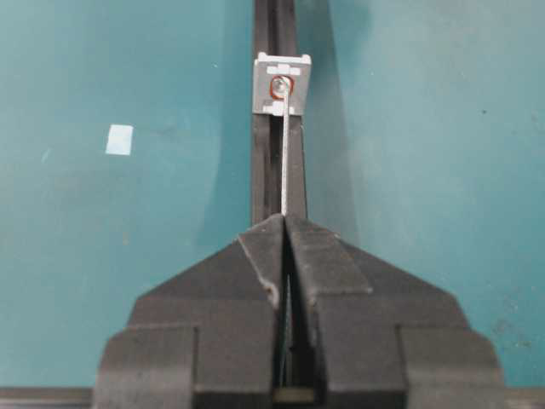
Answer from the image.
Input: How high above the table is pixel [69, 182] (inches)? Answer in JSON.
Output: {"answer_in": 0.0}
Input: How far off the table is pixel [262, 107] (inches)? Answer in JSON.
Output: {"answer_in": 1.6}
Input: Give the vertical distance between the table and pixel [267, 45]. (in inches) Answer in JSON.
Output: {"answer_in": 1.5}
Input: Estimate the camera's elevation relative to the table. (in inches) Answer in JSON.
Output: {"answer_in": 7.8}
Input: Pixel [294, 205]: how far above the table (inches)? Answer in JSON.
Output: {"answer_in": 1.5}
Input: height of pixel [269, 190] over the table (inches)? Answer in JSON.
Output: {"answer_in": 1.5}
